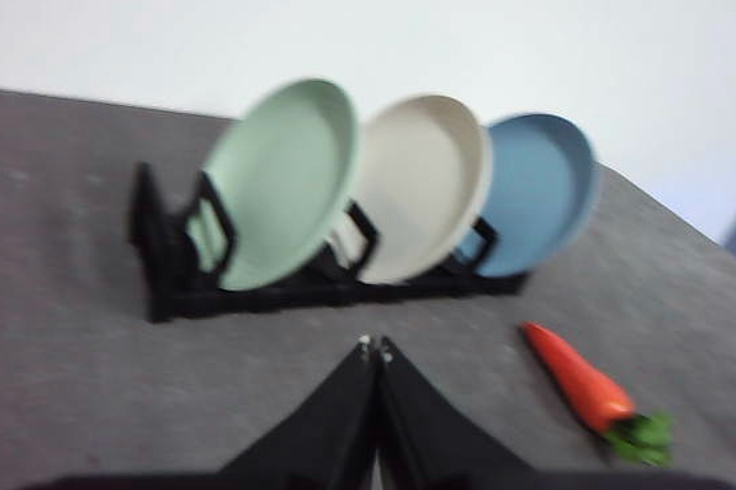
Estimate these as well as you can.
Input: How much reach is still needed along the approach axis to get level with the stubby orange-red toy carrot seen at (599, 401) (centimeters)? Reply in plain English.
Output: In the pointing direction, the distance still to close between the jaws and the stubby orange-red toy carrot seen at (599, 401) is 30.7 cm.
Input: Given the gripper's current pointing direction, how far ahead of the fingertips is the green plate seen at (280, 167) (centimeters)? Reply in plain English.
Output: The forward offset of the green plate seen at (280, 167) from the gripper's fingertips along the gripper's pointing direction is 42.7 cm.
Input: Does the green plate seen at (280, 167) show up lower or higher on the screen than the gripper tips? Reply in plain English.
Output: In the image, the green plate seen at (280, 167) appears higher than the gripper tips.
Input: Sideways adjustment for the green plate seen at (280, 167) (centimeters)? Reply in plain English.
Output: The lateral move that lines the hand up with the green plate seen at (280, 167) is 8.7 cm left.
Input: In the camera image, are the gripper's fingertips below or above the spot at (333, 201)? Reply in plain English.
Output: The gripper's fingertips appear below the spot at (333, 201) in the camera image.
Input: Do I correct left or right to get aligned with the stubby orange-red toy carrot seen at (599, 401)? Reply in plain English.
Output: In the photo, the stubby orange-red toy carrot seen at (599, 401) is found to the right of the gripper.
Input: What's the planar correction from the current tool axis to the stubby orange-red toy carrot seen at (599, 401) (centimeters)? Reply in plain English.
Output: The in-plane displacement from the gripper axis to the stubby orange-red toy carrot seen at (599, 401) amounts to 18.6 cm right and 23.3 cm down.
